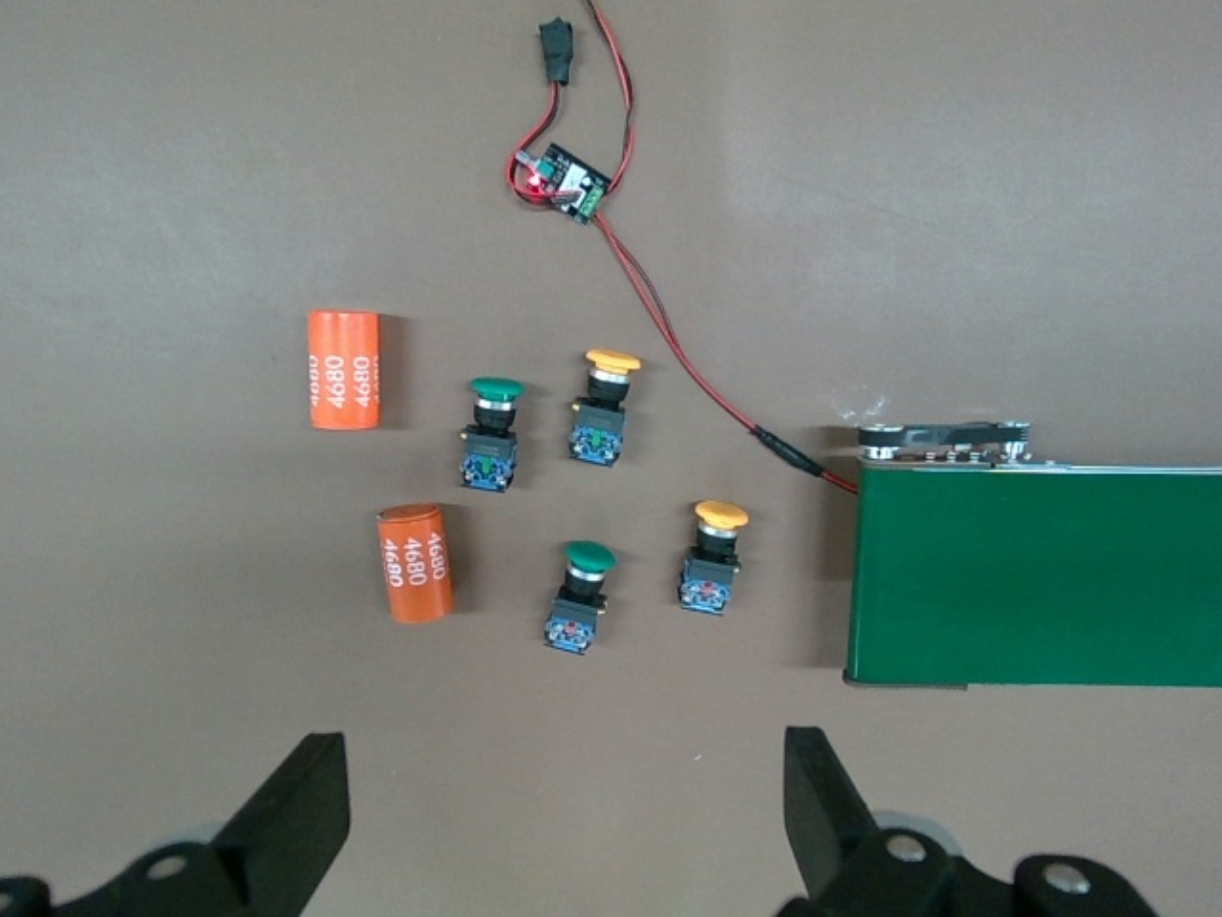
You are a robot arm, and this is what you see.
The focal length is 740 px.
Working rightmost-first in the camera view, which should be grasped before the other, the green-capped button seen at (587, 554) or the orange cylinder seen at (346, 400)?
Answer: the green-capped button
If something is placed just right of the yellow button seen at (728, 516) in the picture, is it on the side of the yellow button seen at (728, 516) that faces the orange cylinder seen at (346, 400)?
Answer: no
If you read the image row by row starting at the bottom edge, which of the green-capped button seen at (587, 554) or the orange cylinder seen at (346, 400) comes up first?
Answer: the green-capped button
